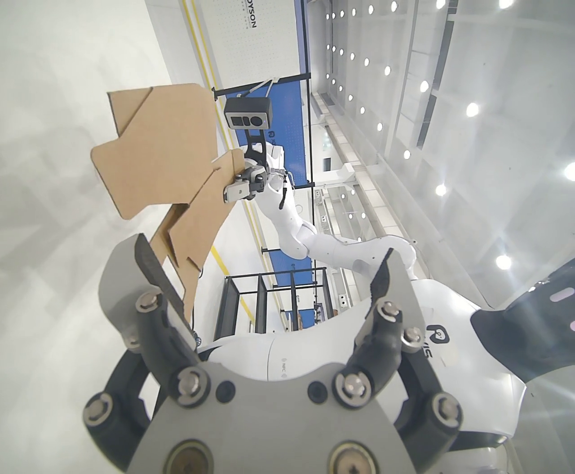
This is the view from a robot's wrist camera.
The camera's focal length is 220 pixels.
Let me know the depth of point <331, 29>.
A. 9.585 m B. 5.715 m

B.

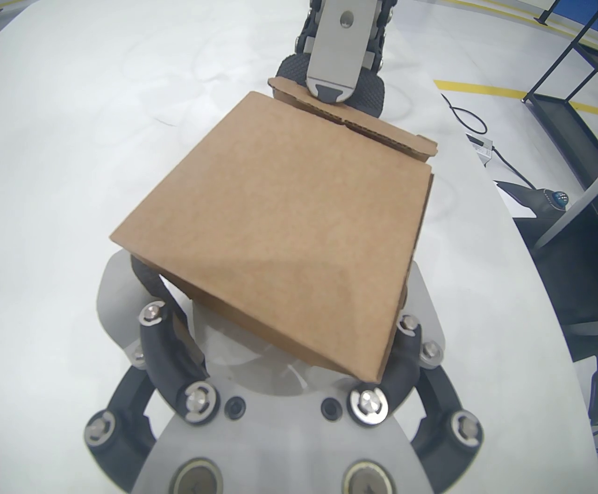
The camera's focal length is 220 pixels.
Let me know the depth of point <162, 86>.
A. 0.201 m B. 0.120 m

A.

